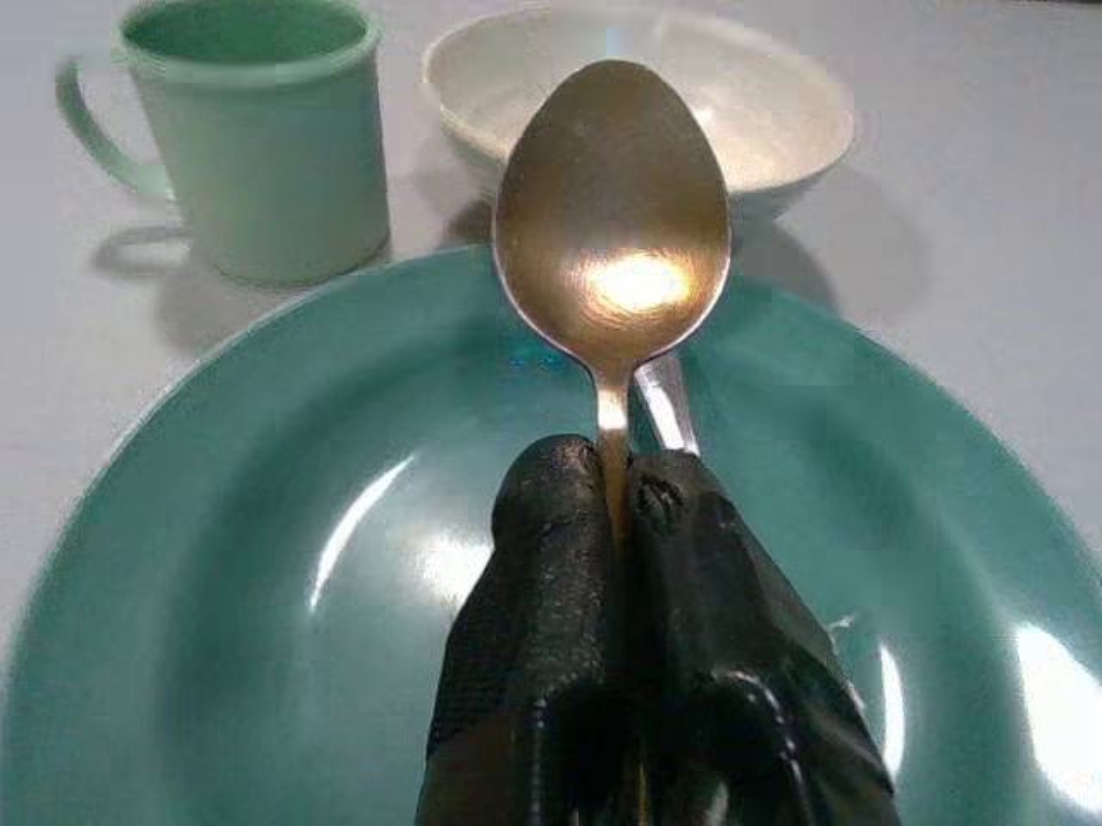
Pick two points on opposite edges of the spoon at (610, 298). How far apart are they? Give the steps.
Physical span: about 3.6 cm
Edges: (538, 331), (728, 246)
Span in pixels = sqrt((728 - 538)^2 + (331 - 246)^2) = 208 px
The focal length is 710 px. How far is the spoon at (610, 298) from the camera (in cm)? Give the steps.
Depth = focal length * physical span / span in pixels = 710 * 3.6 / 208 = 12.3 cm
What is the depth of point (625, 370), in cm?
11.7
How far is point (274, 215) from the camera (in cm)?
22.2
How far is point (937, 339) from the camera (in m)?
0.274
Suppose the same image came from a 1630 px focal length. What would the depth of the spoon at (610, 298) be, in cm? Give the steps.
Depth = focal length * physical span / span in pixels = 1630 * 3.6 / 208 = 28.2 cm
